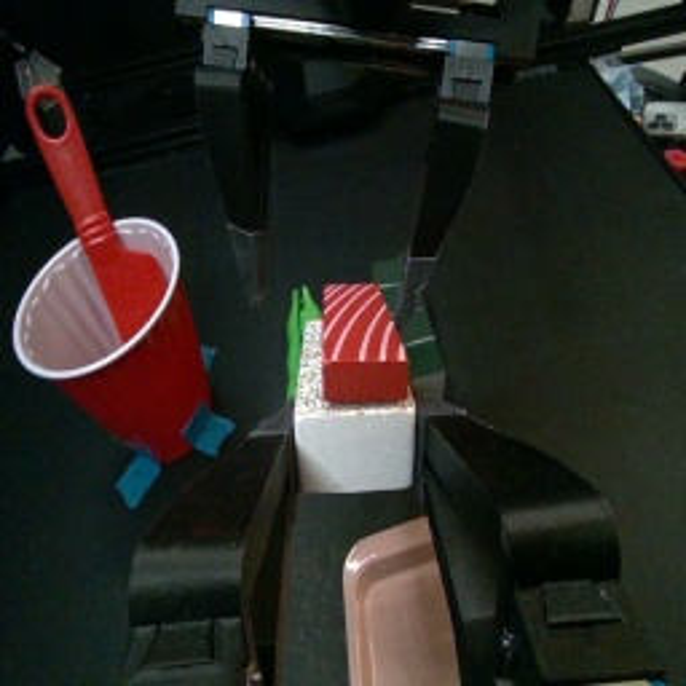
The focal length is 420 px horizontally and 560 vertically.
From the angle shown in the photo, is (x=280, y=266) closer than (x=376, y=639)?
No

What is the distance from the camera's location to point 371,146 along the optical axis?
19.27 inches

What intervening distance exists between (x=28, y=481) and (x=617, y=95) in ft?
2.169

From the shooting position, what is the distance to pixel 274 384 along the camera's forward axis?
35.1cm

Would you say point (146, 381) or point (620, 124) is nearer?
point (146, 381)

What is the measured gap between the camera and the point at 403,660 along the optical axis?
238mm

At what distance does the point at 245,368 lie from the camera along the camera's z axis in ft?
1.189

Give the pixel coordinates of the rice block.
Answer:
(357,443)

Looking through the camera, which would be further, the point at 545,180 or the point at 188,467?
the point at 545,180

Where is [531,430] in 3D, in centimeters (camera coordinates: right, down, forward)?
(13.5, 4.5, 30.0)

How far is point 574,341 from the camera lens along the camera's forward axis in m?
0.331

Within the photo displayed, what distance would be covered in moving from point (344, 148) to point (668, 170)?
0.332m

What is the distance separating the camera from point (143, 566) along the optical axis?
0.230 feet

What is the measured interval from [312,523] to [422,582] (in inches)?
3.18

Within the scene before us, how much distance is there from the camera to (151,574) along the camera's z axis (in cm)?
7.0

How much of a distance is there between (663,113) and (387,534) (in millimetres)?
470

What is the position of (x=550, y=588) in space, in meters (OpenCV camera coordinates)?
(0.036, 0.031, 0.072)

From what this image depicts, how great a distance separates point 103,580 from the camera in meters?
0.294
